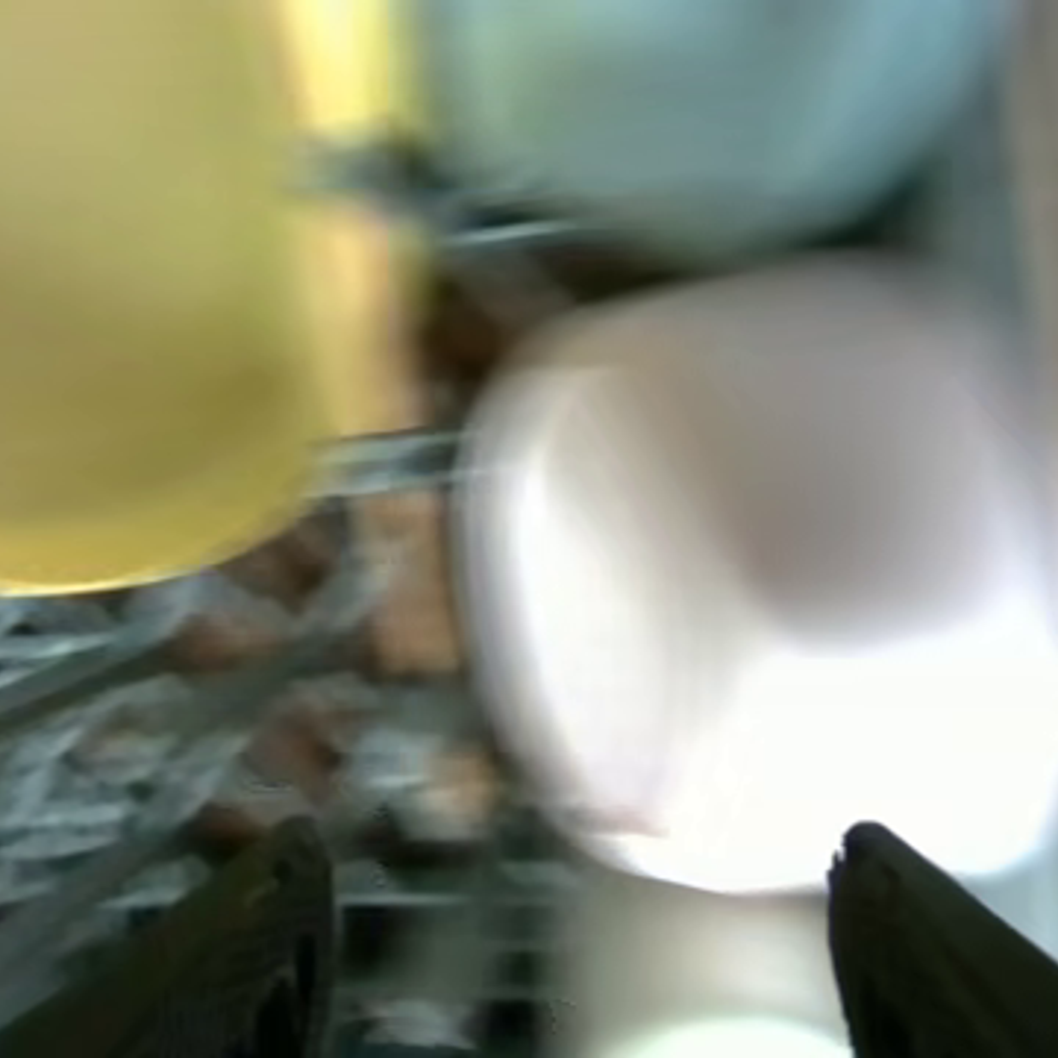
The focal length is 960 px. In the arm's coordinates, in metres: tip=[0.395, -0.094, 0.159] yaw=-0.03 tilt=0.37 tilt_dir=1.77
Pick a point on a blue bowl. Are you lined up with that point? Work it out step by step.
Blue bowl: at (668, 104)
Going straight down, the gripper lands at: (633, 602)
Offset right in the picture ≈ 0.007 m
Offset up in the picture ≈ 0.123 m
Picture right, in the arm's axes = (cos(yaw), sin(yaw)) = (cos(-0.03), sin(-0.03)) = (1.000, -0.030)
Picture up, in the arm's axes = (-sin(yaw), cos(yaw)) = (0.030, 1.000)
Move = offset right × picture right + offset up × picture up = 0.007 × (1.000, -0.030) + 0.123 × (0.030, 1.000) = (0.011, 0.123) m
Target = tip + move = (0.395, -0.094) + (0.011, 0.123) = (0.406, 0.029) m
Distance to move = √(0.011² + 0.123²) = 0.123 m
Lined up (within 0.02 m)? 0.123 ≥ 0.02, so no
